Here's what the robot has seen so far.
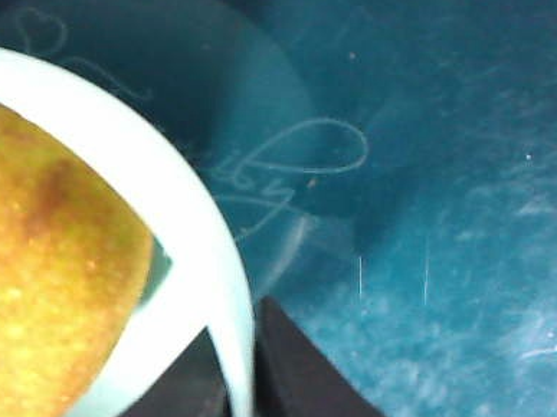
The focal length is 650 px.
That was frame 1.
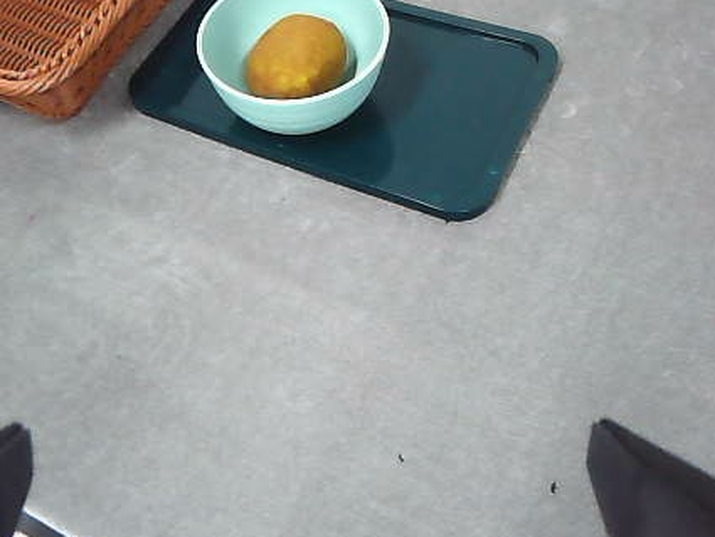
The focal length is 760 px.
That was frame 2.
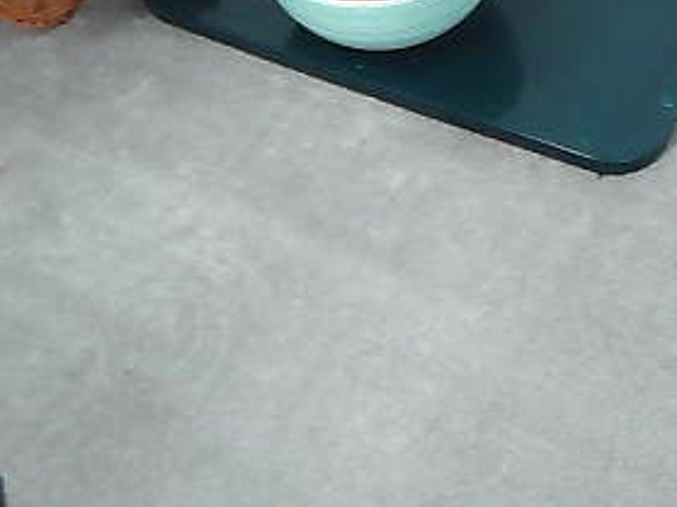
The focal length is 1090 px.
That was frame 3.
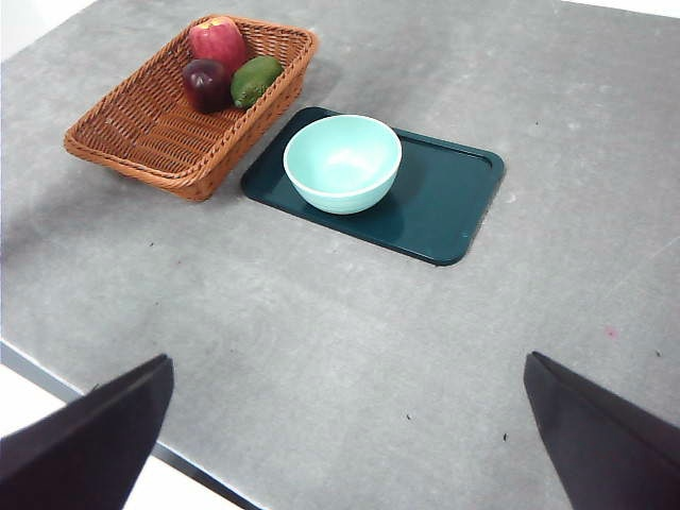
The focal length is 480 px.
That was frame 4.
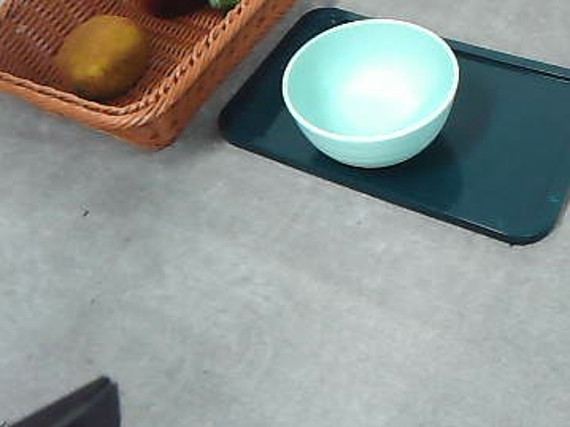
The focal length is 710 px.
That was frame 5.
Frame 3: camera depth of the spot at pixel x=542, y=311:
0.422 m
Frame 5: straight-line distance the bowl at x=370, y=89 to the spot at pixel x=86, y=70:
0.210 m
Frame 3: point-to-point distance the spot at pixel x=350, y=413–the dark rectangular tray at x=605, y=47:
0.203 m
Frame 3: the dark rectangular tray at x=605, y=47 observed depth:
0.481 m
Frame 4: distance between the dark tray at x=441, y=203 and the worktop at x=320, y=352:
0.204 m
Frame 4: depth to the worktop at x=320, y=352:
0.423 m
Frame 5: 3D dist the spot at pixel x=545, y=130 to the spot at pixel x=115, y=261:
0.314 m
